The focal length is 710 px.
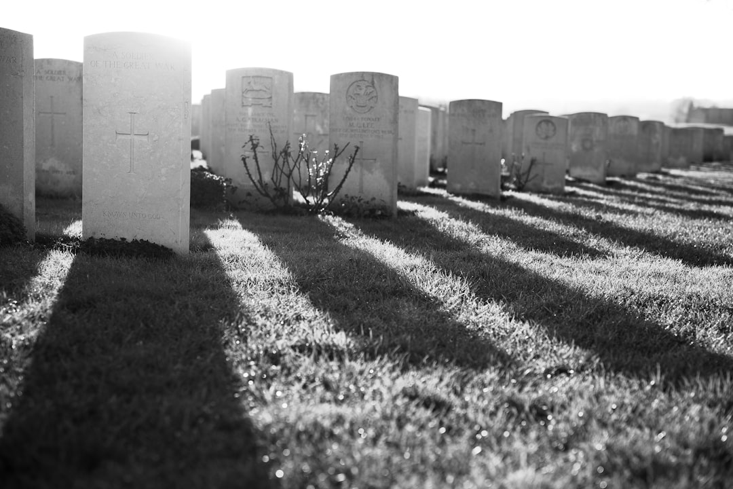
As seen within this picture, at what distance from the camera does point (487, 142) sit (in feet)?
39.9

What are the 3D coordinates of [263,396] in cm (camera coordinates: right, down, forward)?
(-45, 66, 306)

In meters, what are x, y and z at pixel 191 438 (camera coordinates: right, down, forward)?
(-0.66, 0.73, 2.65)

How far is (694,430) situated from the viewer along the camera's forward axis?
290 cm

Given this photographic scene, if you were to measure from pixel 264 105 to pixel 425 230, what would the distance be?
296 cm

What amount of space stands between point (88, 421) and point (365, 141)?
22.8ft

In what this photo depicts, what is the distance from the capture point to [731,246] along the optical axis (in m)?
7.49

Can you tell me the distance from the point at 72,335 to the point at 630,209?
9233 millimetres

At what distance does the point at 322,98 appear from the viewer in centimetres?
1271

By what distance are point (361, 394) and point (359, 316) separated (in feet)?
3.73

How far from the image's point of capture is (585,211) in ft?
33.3

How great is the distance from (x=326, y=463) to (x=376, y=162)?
7.09 m

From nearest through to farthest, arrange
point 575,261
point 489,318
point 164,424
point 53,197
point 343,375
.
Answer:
point 164,424 < point 343,375 < point 489,318 < point 575,261 < point 53,197

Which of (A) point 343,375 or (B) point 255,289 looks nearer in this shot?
(A) point 343,375

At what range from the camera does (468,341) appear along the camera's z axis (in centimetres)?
394

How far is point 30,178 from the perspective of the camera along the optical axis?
5.88 meters

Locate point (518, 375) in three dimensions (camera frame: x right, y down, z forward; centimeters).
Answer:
(76, 65, 351)

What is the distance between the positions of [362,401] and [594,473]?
0.99 metres

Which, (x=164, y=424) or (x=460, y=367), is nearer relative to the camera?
(x=164, y=424)

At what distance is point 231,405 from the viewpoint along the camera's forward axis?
9.66 feet

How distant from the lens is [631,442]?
2.78m

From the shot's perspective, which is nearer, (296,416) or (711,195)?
(296,416)

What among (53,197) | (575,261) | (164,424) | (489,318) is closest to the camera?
(164,424)
